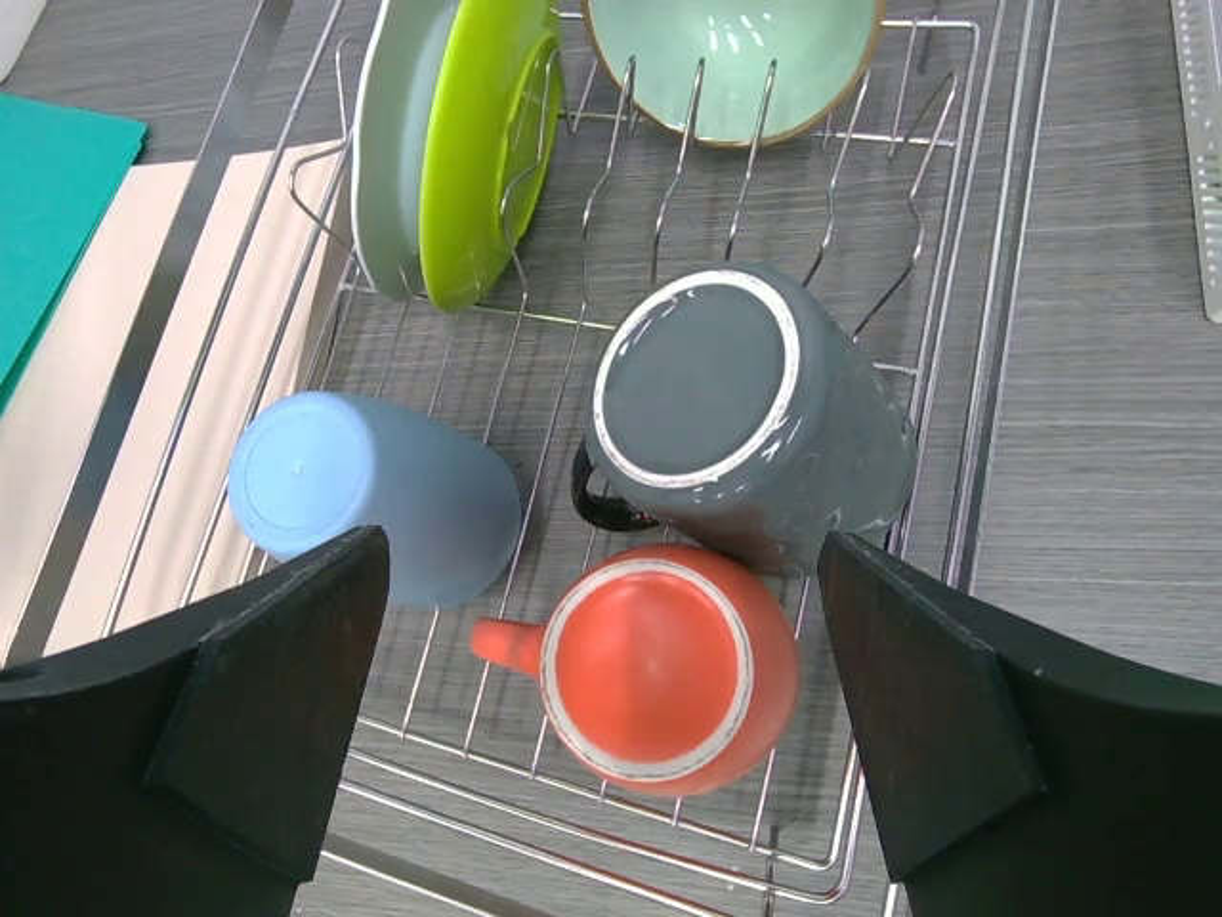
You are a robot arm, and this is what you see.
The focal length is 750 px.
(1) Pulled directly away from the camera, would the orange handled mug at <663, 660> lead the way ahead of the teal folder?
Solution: no
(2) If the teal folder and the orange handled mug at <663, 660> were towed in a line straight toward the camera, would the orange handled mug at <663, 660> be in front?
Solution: yes
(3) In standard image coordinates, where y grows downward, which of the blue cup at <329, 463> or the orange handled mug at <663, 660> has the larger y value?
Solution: the orange handled mug
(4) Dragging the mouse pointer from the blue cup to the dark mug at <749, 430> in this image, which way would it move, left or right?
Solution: right
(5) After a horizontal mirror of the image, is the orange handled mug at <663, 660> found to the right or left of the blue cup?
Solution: left
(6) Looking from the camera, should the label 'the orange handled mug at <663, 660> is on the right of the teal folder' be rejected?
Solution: no
